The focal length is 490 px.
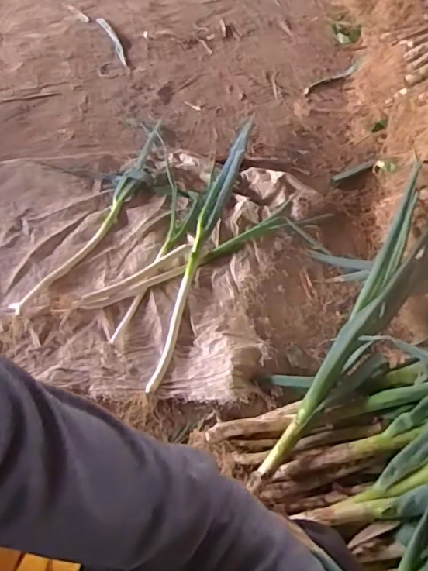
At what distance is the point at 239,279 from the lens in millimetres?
1187

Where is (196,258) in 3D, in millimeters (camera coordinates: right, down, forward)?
(-44, -69, 1230)

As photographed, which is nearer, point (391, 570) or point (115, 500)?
point (115, 500)

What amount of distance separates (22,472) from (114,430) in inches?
2.79

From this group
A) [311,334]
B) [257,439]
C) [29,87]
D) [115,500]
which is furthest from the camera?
[29,87]

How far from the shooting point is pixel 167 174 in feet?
4.76

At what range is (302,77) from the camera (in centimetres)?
186.4

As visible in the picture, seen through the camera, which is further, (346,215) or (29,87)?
(29,87)

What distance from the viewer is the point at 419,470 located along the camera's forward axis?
781 mm

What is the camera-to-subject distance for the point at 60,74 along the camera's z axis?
185.4cm

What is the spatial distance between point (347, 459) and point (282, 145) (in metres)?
1.04

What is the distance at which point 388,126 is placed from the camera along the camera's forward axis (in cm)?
145.1

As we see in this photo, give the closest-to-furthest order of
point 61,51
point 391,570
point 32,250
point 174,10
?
point 391,570
point 32,250
point 61,51
point 174,10

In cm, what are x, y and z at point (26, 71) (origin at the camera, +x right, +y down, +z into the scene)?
(-74.1, -84.7, 187.8)

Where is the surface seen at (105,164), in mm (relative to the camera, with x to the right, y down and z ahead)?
(-328, -368, 1466)

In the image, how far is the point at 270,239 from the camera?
1.26 m

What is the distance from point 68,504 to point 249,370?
0.76 m

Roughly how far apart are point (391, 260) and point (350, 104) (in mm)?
831

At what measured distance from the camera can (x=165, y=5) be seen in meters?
2.22

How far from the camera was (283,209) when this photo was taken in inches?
51.62

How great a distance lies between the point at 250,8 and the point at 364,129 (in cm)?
107.7

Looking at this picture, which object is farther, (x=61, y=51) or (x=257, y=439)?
(x=61, y=51)

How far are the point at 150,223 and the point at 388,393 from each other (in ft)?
2.45
